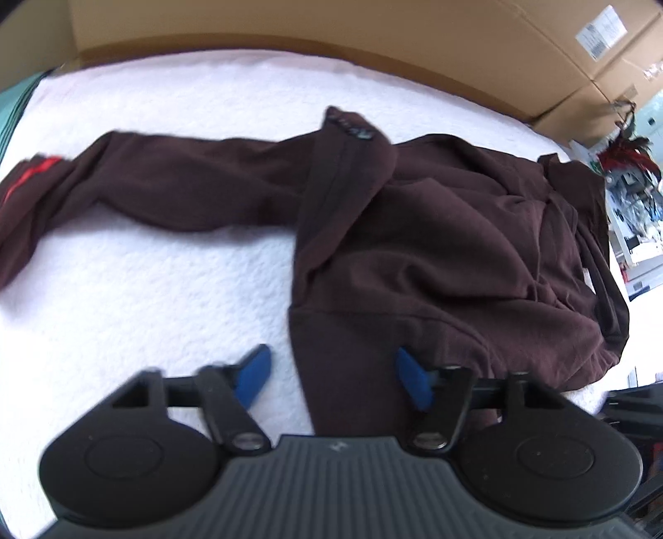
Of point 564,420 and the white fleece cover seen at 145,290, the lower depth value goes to point 564,420.
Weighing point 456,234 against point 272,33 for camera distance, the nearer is point 456,234.
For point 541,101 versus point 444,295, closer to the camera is point 444,295.
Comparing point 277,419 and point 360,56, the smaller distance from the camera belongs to point 277,419.
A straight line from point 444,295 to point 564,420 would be 4.4 inches long.
